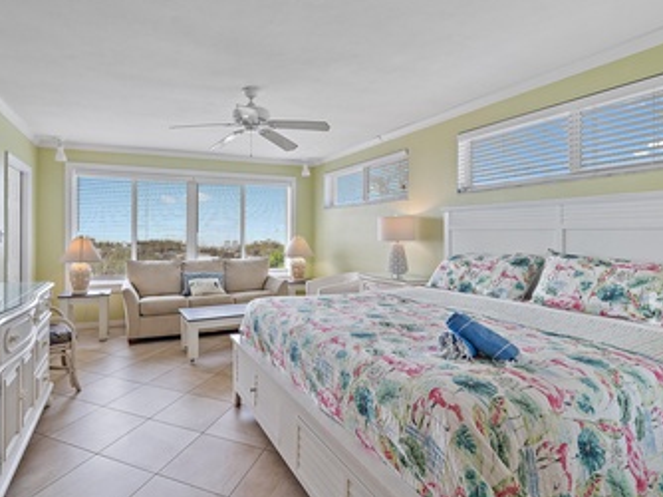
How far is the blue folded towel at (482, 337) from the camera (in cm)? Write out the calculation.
Endpoints: (446, 319), (513, 361)
Actual size ≈ 30.0 cm
Size in pixels = √((513 − 446)² + (361 − 319)²) = 79 px
Focal length ≈ 400 px
Distance from the camera = focal length × actual size ÷ size in pixels = 400 × 30.0 ÷ 79 = 151.9 cm
